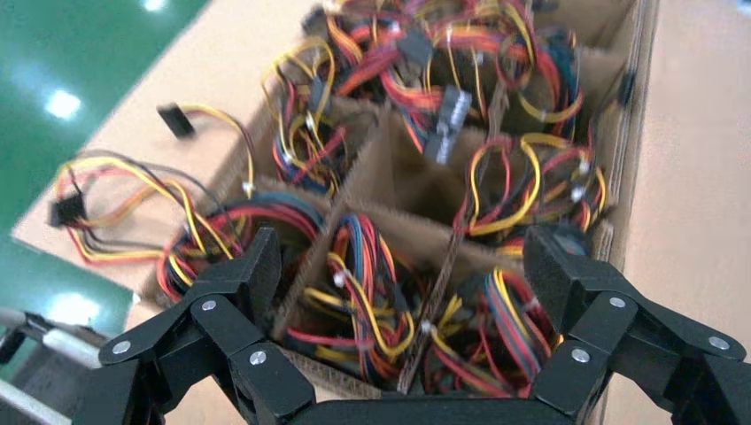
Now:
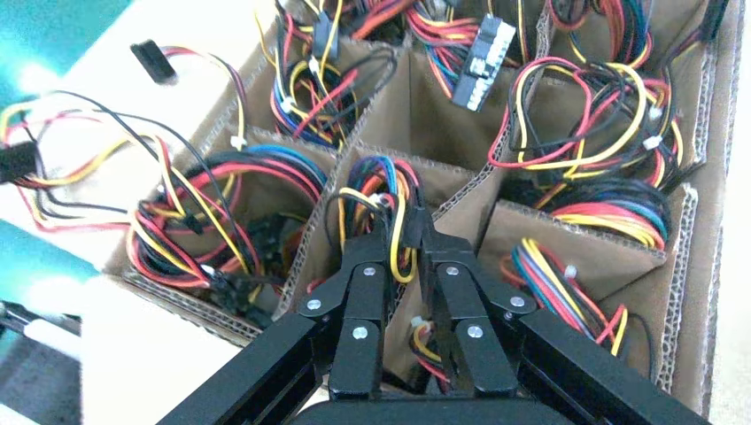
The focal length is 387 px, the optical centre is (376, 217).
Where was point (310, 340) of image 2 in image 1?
on the gripper
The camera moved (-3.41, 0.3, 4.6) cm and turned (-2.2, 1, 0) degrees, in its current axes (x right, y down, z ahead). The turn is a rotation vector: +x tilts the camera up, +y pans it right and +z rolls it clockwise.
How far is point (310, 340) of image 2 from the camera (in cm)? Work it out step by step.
Match in image 1: it moves with the camera, so can't triangulate
Depth by eye ≈ 9.8 cm
